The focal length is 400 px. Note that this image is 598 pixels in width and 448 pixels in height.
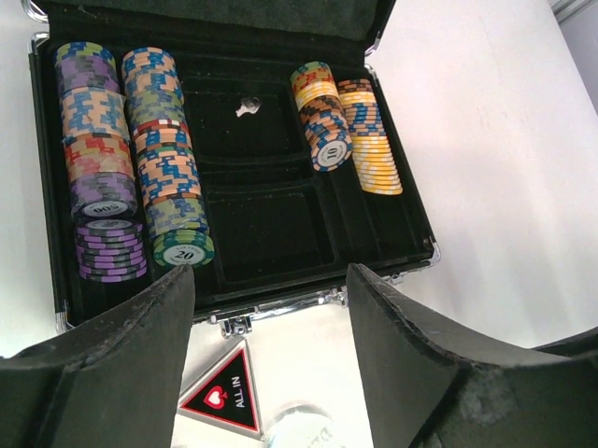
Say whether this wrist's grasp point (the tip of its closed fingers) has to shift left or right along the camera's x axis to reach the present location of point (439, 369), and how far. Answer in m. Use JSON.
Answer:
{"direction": "right", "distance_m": 0.034}

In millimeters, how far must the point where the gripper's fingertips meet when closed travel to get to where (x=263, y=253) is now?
167

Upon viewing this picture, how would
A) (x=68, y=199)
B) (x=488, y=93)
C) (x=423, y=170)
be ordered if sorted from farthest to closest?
1. (x=488, y=93)
2. (x=423, y=170)
3. (x=68, y=199)

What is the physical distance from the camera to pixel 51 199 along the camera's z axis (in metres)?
0.229

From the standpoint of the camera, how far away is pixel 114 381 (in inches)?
2.86

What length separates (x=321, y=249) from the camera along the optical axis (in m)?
0.336

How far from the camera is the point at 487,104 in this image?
547 millimetres

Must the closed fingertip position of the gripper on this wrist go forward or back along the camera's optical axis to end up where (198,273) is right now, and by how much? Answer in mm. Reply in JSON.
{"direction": "forward", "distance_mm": 128}

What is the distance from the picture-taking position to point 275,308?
0.977ft

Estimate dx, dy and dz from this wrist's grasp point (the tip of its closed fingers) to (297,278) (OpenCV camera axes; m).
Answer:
(0.009, 0.021, 0.137)

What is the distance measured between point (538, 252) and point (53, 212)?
1.668 ft

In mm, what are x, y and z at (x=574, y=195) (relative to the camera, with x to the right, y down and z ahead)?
(381, -40, 576)

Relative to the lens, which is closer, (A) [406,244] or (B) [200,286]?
(B) [200,286]

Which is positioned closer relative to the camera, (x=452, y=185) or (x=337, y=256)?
(x=337, y=256)

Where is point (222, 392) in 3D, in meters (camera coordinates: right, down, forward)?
(-0.052, 0.115, 0.270)

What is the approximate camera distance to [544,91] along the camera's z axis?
2.080 feet

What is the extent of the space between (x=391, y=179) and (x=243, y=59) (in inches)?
6.35

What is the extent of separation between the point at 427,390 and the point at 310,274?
0.225 metres

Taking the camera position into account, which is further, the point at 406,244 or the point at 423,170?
the point at 423,170

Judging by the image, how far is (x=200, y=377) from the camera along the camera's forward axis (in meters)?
0.268

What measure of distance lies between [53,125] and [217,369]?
0.194 meters

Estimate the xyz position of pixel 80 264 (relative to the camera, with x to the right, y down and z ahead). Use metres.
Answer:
(-0.128, 0.024, 0.227)

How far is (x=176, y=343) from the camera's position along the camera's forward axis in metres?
0.116

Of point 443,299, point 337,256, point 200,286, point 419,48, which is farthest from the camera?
point 419,48

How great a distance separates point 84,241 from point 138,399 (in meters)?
0.172

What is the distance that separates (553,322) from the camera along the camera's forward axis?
467 mm

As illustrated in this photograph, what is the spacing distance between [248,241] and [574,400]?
0.278 metres
